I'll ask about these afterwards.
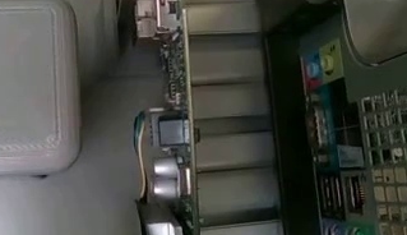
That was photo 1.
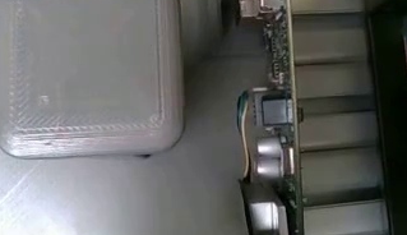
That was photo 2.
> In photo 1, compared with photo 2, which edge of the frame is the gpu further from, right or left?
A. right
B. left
A.
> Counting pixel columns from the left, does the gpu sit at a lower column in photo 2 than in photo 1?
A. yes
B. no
B.
